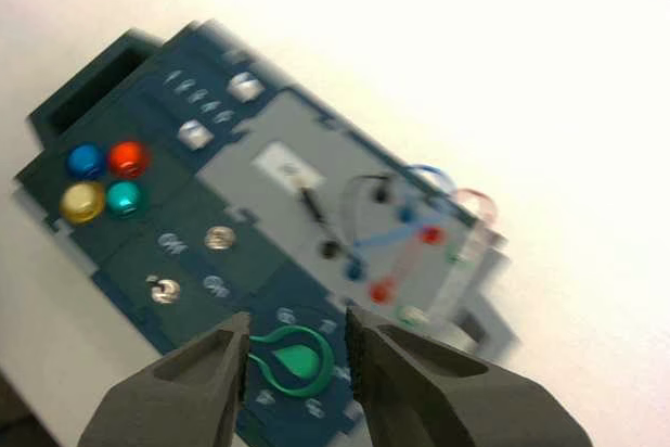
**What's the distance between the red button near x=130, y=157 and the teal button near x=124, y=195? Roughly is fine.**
About 3 cm, straight-line.

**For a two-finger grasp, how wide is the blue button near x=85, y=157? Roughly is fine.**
3 cm, roughly.

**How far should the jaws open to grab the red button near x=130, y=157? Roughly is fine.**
I'd estimate 3 cm.

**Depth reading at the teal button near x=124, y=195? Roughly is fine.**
34 cm from the camera.

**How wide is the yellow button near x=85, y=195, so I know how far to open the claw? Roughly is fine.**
3 cm

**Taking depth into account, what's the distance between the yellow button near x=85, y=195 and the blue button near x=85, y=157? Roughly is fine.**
Straight line: 3 cm.

